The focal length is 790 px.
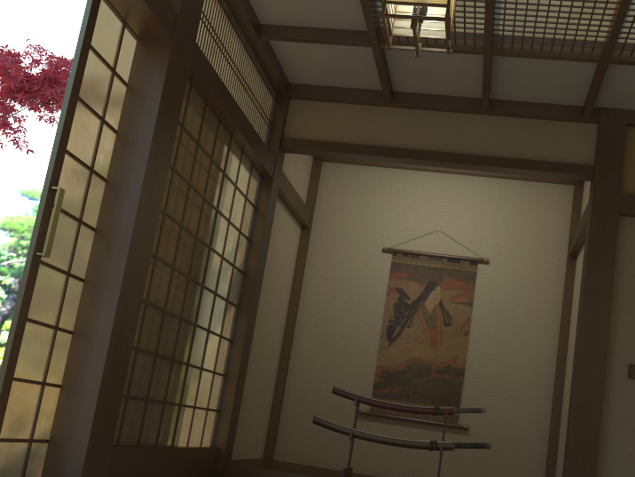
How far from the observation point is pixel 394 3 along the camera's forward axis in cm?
264

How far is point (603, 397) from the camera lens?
5.16 m

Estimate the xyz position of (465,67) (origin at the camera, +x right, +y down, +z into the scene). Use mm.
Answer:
(1008, -1165, 5382)

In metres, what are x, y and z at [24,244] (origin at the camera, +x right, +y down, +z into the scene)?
(-3.83, 0.09, 10.53)

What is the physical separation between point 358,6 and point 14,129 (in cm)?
438

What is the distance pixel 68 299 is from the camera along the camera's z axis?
144 inches

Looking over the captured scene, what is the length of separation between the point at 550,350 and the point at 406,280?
1.38m

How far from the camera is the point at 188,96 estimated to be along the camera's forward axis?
176 inches

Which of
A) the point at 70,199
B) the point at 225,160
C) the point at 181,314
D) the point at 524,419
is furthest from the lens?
the point at 524,419

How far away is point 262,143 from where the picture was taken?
5620 millimetres

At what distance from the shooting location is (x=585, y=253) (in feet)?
17.8

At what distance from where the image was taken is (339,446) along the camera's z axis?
22.1ft

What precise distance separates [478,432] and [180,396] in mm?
2877

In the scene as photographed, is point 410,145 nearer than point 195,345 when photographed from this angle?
No

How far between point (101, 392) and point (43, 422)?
0.90ft

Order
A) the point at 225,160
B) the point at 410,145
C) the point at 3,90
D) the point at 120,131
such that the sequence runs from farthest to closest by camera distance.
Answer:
the point at 3,90 → the point at 410,145 → the point at 225,160 → the point at 120,131

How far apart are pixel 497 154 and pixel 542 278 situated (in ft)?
5.12

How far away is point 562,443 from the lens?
237 inches

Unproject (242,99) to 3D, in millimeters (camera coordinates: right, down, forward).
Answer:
(-500, -932, 5374)

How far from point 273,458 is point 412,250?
2205 millimetres

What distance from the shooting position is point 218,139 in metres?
5.01

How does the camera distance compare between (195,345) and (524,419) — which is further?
(524,419)

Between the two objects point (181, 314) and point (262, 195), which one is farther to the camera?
point (262, 195)
